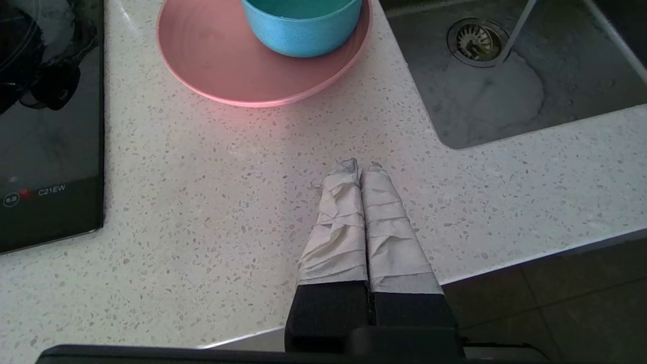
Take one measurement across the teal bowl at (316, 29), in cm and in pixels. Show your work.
True size ≈ 9.2 cm
Edge pixels: (251, 29), (354, 29)
Size in pixels = 354 - 251 = 103 px
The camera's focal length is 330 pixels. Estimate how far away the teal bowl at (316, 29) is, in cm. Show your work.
Distance = focal length · true size / size in pixels = 330 · 9.2 / 103 = 29.5 cm
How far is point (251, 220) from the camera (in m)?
0.269
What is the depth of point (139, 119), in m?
0.303
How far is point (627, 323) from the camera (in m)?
1.000
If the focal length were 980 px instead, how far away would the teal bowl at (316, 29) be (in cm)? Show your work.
Distance = focal length · true size / size in pixels = 980 · 9.2 / 103 = 87.5 cm
